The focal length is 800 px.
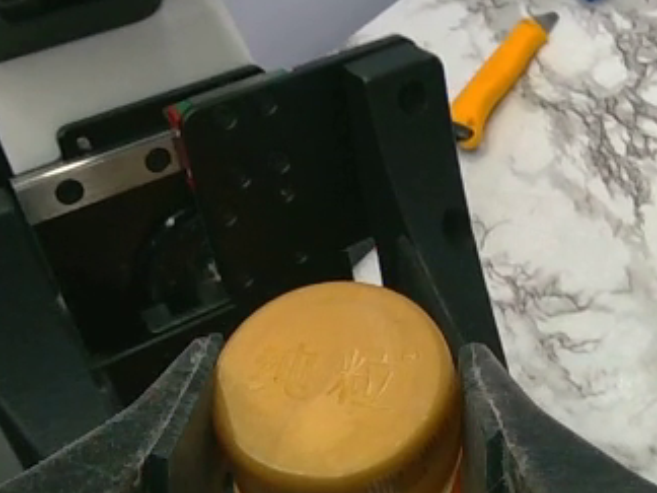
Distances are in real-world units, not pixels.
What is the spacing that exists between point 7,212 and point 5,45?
0.038m

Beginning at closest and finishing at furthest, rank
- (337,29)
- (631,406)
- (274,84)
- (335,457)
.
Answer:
(335,457)
(274,84)
(631,406)
(337,29)

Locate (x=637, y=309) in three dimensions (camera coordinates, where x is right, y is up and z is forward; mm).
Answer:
(175, -35, 437)

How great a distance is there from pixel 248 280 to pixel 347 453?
0.087m

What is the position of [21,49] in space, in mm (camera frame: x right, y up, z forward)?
(-64, 41, 170)

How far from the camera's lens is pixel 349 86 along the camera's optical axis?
7.15 inches

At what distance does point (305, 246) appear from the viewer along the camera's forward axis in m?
0.198

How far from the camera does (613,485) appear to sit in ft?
0.258

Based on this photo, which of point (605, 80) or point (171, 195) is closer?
point (171, 195)

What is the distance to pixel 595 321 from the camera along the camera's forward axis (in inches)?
17.58

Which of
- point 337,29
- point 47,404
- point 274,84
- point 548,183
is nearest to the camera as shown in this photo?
point 47,404

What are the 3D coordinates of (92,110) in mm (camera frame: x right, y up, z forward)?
(-51, 30, 178)

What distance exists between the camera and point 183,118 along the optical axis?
0.171 meters

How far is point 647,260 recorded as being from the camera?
1.478ft

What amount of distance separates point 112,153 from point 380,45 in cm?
6.6

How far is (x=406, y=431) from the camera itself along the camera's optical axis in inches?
4.46

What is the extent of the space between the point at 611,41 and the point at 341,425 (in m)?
0.526

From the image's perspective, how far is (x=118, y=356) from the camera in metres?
0.189

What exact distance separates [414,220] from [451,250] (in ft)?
0.037

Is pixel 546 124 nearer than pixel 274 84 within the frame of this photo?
No

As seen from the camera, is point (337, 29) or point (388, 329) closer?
point (388, 329)

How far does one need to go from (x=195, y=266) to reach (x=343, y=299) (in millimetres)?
74

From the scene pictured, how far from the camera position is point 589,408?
418 millimetres
